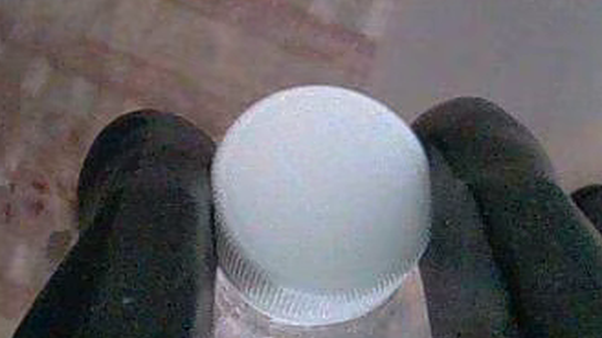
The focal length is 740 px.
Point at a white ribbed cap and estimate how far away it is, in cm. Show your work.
Position in the image: (322, 177)
Opposite edges: (321, 87), (321, 322)
Apparent size = 322 - 87 = 235 px
Actual size ≈ 3.0 cm
Distance from the camera = focal length · actual size / apparent size = 740 · 3.0 / 235 = 9.4 cm
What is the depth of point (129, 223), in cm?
7.0
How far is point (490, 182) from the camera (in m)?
0.07
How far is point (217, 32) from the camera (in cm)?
69.7
